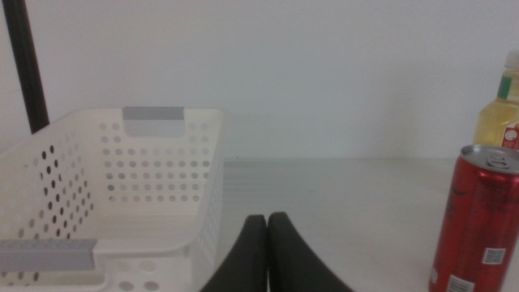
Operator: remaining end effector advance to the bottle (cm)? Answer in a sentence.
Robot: Projected onto the approach axis, the distance from the fingertips to the bottle comes to 30.3cm.
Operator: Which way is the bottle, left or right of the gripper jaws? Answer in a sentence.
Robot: To line up with the bottle, the gripper must shift right.
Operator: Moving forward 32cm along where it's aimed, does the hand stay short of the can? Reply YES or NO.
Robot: NO.
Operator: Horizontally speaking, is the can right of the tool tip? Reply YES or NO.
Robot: YES.
